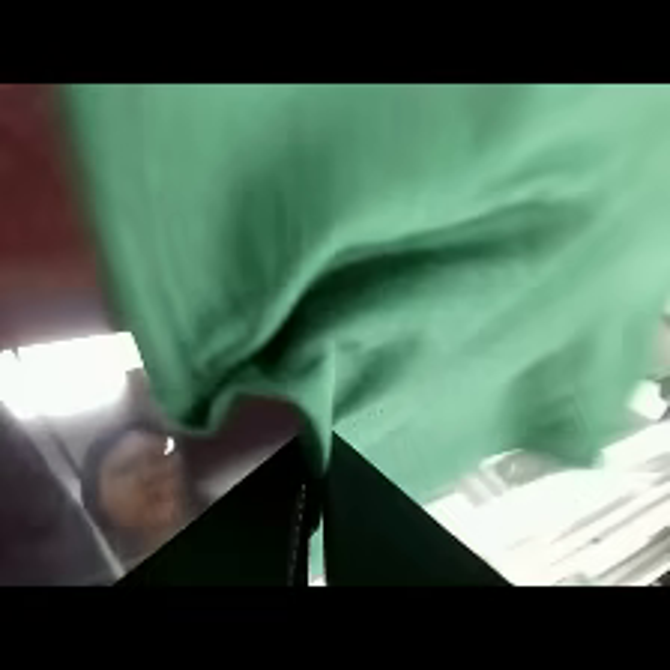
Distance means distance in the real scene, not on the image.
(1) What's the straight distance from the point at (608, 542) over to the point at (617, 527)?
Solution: 1.9 cm
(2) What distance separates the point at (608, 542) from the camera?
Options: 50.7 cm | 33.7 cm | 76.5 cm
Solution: 50.7 cm
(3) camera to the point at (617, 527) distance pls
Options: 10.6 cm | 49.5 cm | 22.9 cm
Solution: 49.5 cm
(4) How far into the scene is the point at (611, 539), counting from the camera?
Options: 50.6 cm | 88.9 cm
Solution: 50.6 cm
